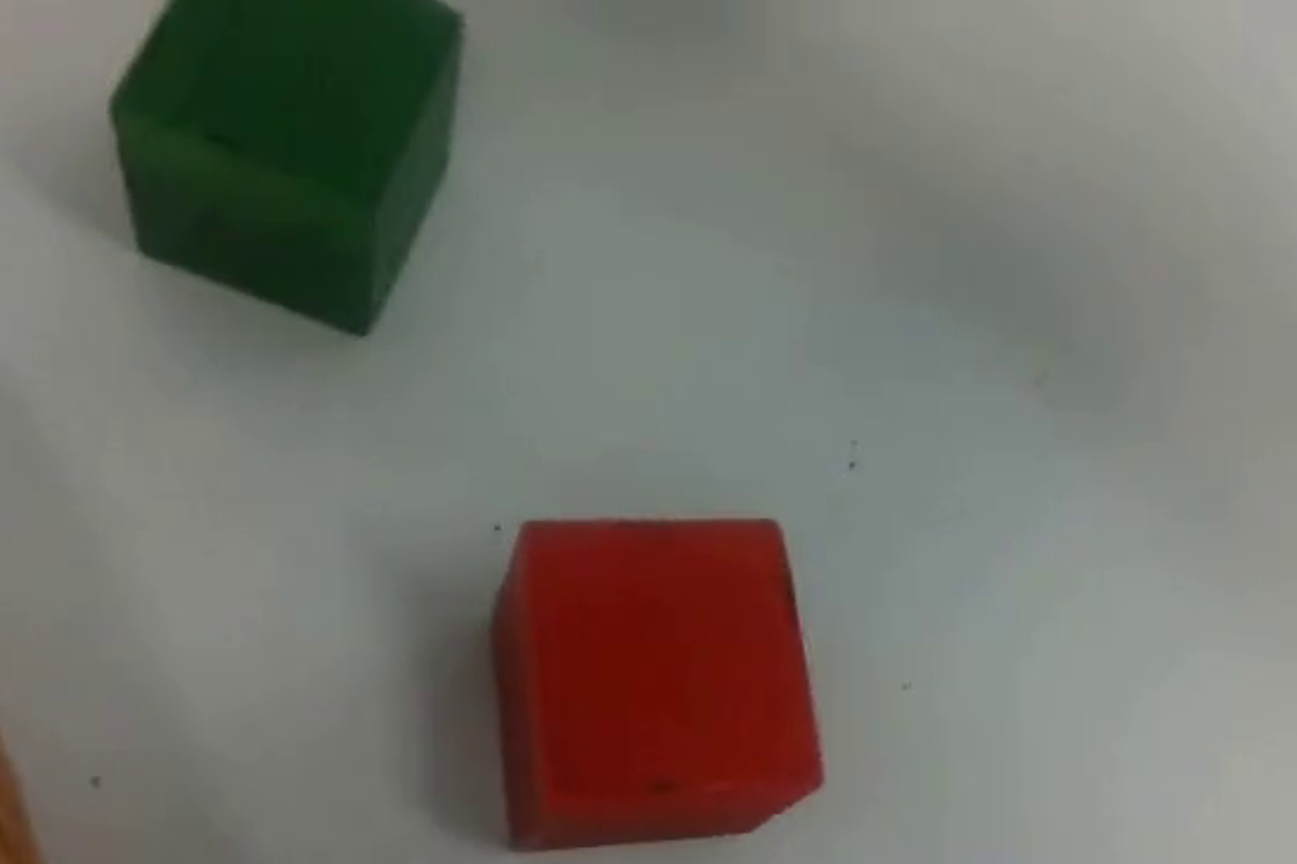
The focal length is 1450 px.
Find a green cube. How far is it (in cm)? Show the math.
Location: (287, 147)
Edge pixels: (132, 66), (439, 185)
Size in pixels = sqrt((439 - 132)**2 + (185 - 66)**2) = 329 px
Real size ~ 6.4 cm
Distance = focal length * real size / size in pixels = 1450 * 6.4 / 329 = 28.2 cm
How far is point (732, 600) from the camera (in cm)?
25.2
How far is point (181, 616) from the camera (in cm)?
27.5
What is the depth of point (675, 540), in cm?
25.3
